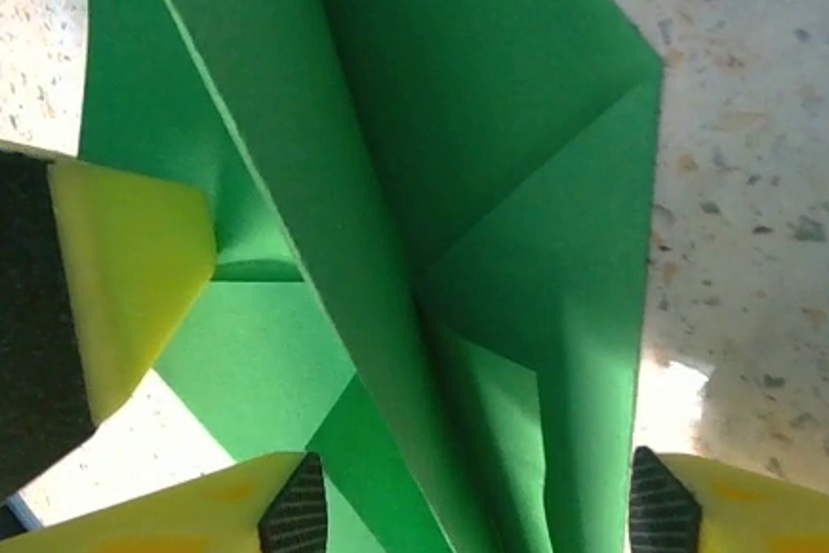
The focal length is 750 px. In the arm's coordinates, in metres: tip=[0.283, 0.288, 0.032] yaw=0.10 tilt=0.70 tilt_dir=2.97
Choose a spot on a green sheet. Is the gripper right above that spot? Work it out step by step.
Green sheet: at (347, 37)
Going straight down, the gripper lands at: (572, 413)
Gap right in the picture: about -0.039 m
Gap up in the picture: about 0.053 m
Picture right, in the arm's axes = (cos(yaw), sin(yaw)) = (cos(0.10), sin(0.10)) = (0.995, 0.100)
Picture up, in the arm's axes = (-sin(yaw), cos(yaw)) = (-0.100, 0.995)
Move = gap right * picture right + gap up * picture up = -0.039 * (0.995, 0.100) + 0.053 * (-0.100, 0.995) = (-0.044, 0.049) m
Goal = tip + move = (0.283, 0.288) + (-0.044, 0.049) = (0.239, 0.337) m
Distance to move = sqrt((-0.044)^2 + 0.049^2) = 0.066 m
Lined up (within 0.02 m)? 0.066 >= 0.02, so no
